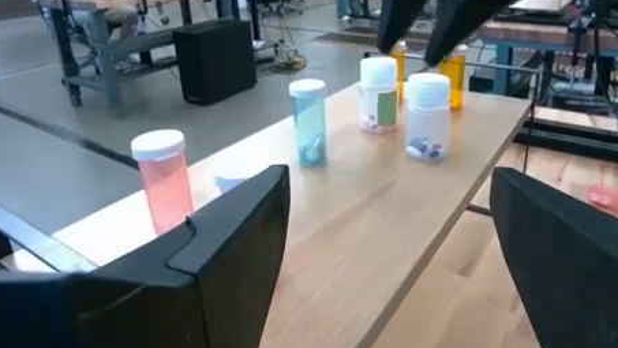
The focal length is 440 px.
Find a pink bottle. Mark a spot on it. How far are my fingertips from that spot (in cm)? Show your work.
Where the fingertips would meet: at (399, 188), depth: about 11.0 cm
Pink bottle: at (157, 146), depth: about 23.2 cm
Ahead = object depth - fingertip depth = 23.2 - 11.0 = 12.2 cm
Right of the fingertips: about -11.6 cm
Down from the fingertips: about -0.1 cm
Total distance = sqrt(ahead^2 + right^2 + down^2) = sqrt(12.2^2 + (-11.6)^2 + (-0.1)^2) = 16.8 cm
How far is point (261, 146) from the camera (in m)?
0.368
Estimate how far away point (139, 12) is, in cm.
327.3
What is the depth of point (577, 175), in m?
0.600
